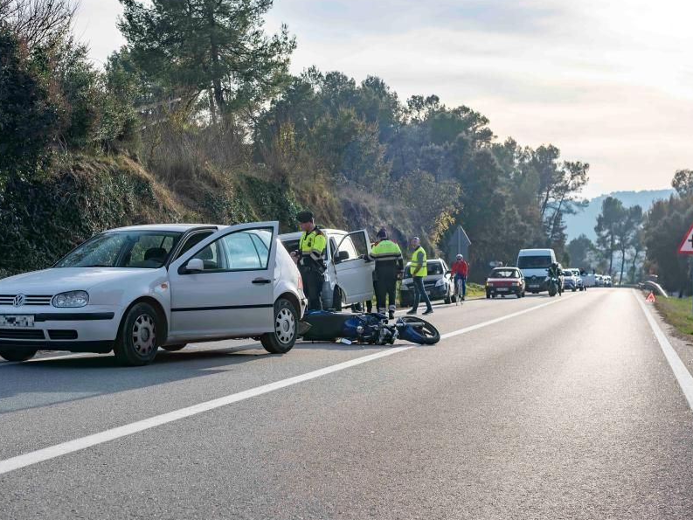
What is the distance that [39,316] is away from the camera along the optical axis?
1022 centimetres

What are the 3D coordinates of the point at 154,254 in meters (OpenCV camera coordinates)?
(-2.16, -0.06, 11.59)

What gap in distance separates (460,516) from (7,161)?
13.2m

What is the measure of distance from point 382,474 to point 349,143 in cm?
5185

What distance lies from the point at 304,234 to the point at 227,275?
4.79m

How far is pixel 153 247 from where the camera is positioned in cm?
1169

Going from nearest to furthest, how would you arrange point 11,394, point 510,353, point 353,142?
point 11,394
point 510,353
point 353,142

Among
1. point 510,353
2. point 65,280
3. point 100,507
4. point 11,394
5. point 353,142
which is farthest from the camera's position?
point 353,142

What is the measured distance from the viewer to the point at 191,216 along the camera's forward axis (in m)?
24.8

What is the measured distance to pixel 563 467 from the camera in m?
6.01

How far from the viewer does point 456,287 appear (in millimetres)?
38160

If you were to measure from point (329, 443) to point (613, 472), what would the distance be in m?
1.74

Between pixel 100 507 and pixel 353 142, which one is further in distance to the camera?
pixel 353 142

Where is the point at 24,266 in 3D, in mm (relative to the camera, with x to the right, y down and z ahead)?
(-5590, 107, 17908)

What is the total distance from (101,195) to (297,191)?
15.1 meters

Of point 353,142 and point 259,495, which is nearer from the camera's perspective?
point 259,495

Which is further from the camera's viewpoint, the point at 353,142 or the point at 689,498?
the point at 353,142

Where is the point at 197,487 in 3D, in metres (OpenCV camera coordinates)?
(-0.75, 1.14, 5.20)

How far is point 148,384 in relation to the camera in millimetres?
9316

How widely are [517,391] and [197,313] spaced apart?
379 cm

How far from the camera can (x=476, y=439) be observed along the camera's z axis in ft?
22.6

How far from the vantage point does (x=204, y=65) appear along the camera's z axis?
43889mm

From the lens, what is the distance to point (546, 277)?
53996mm
